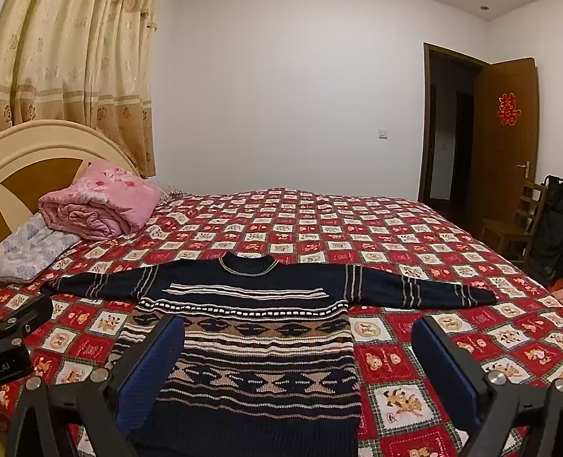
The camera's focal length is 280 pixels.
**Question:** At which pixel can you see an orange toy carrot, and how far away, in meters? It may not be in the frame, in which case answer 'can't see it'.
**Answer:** can't see it

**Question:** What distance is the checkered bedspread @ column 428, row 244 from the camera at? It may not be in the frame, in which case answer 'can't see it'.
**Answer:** 0.903 meters

